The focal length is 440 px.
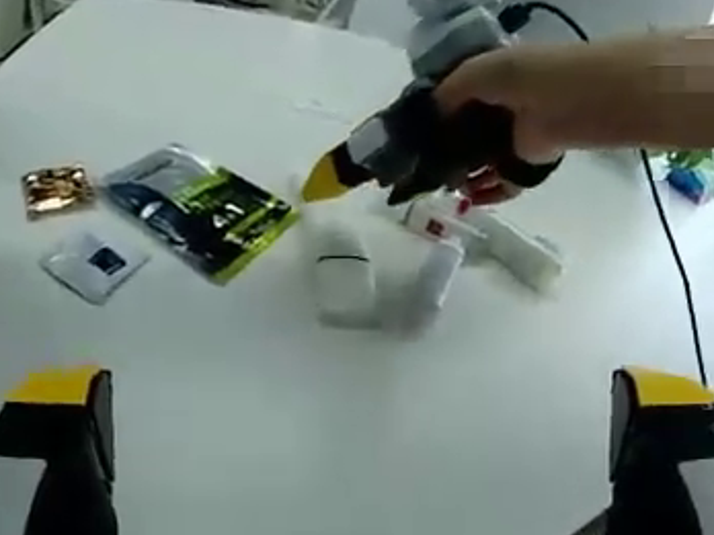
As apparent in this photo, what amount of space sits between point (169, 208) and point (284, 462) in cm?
22.4

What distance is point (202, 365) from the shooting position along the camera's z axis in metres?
0.254

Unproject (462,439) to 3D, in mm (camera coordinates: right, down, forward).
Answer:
(68, 117, 269)

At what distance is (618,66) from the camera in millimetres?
173

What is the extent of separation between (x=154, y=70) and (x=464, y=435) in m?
0.593

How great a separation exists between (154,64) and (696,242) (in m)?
1.075

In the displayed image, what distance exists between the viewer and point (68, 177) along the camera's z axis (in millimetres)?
320

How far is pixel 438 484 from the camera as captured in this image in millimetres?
240

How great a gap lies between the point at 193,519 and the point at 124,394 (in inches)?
3.22

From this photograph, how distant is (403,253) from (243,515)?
27.2 centimetres

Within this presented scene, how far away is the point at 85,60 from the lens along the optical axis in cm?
49.5

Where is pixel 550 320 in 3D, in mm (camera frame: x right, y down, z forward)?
(185, 58, 391)

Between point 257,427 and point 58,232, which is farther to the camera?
point 58,232

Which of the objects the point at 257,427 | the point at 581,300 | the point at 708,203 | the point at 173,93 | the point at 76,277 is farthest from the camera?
the point at 708,203

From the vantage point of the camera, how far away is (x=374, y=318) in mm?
331

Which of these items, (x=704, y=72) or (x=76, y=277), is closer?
(x=704, y=72)

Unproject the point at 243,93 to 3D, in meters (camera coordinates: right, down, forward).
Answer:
(-0.162, -0.239, 0.559)

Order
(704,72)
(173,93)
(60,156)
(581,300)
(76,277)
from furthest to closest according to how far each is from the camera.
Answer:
(173,93) → (581,300) → (60,156) → (76,277) → (704,72)

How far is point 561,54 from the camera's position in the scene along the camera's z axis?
19.1 centimetres

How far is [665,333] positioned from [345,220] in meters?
0.407

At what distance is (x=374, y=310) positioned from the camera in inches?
13.25

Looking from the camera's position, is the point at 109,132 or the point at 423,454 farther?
the point at 109,132

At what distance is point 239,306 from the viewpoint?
298mm
